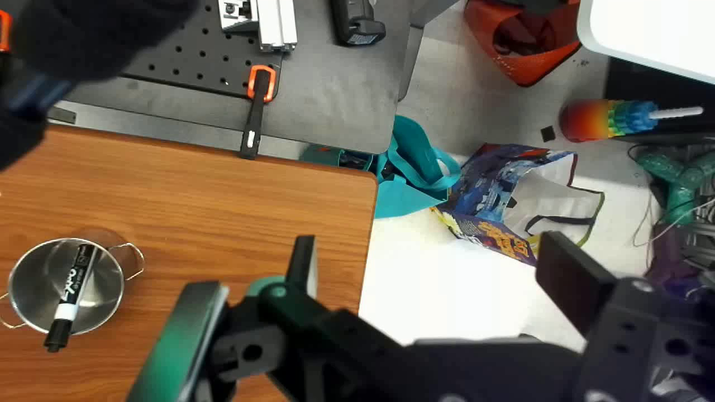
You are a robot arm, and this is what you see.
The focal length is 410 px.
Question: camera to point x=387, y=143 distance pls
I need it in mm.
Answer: 531 mm

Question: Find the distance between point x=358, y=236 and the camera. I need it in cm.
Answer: 51.8 cm

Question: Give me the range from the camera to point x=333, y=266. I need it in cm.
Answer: 51.7 cm

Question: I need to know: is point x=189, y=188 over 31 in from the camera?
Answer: No

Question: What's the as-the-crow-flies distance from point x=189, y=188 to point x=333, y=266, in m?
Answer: 0.193 m

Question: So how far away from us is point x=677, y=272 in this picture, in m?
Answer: 1.547 m

